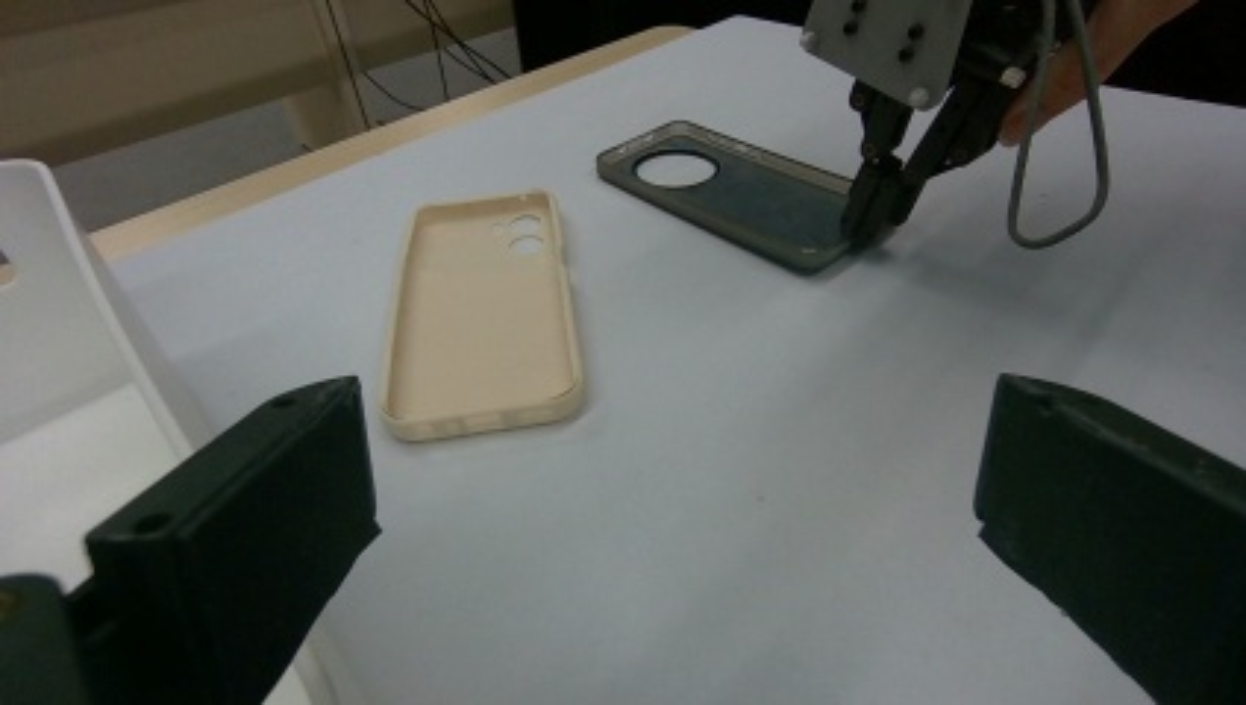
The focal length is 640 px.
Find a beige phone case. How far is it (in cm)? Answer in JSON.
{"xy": [483, 374], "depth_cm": 27.2}
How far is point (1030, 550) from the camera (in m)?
0.083
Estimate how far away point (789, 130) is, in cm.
43.3
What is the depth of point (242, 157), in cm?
206.1
